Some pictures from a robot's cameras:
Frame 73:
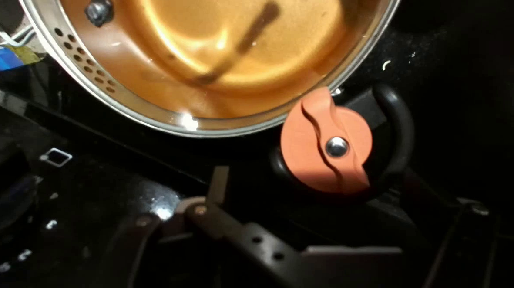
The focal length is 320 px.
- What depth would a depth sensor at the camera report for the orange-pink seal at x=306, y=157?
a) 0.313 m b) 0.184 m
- b
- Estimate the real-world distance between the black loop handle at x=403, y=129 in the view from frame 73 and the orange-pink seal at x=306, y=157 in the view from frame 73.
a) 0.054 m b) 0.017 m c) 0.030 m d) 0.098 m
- a
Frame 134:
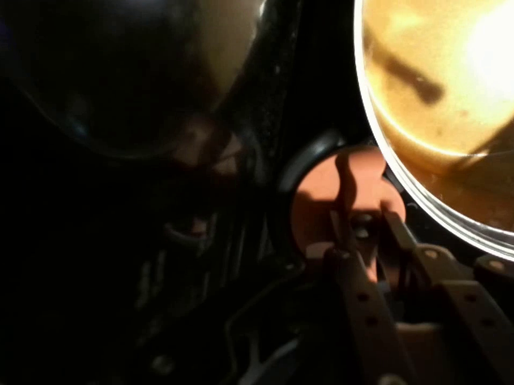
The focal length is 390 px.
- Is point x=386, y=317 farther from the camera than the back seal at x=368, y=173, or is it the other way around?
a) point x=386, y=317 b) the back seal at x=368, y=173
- b
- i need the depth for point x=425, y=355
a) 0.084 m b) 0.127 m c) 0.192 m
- a
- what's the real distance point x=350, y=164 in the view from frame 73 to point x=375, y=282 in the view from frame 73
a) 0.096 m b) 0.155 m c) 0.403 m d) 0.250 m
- a
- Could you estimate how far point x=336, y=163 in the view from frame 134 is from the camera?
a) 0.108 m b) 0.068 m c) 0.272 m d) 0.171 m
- d
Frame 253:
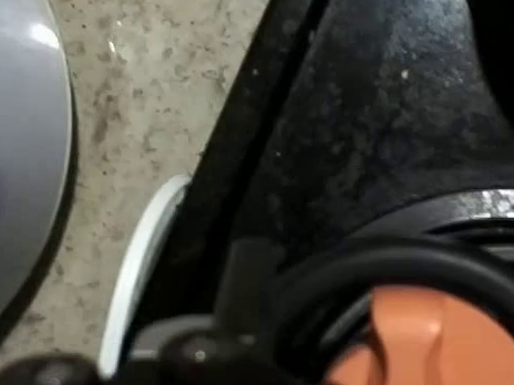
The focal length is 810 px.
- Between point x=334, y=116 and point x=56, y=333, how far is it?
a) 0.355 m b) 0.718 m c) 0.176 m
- c
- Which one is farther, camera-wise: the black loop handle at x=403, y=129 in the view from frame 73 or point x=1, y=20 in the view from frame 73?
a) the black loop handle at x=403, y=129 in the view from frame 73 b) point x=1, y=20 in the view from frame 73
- b
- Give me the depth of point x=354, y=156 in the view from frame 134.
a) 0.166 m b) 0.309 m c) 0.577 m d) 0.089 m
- a
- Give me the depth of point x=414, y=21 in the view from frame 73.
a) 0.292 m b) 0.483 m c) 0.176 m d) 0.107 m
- a
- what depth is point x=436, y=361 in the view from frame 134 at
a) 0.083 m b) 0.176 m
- a
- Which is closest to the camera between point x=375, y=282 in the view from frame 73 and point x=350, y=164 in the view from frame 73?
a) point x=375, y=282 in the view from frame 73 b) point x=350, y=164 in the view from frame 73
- a
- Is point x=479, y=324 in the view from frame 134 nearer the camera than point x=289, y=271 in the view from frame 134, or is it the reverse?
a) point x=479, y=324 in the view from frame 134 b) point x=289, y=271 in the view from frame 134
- a
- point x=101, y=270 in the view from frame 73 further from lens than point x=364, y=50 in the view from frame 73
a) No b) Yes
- a
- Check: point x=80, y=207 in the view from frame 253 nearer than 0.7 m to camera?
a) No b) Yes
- b
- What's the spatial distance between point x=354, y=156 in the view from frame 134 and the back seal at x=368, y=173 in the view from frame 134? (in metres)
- 0.010 m
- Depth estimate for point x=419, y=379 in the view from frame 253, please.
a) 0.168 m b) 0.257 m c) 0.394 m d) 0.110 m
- a
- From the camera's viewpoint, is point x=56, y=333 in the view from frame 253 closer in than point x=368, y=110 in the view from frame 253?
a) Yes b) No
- b
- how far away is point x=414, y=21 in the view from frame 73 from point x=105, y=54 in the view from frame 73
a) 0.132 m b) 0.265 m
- b
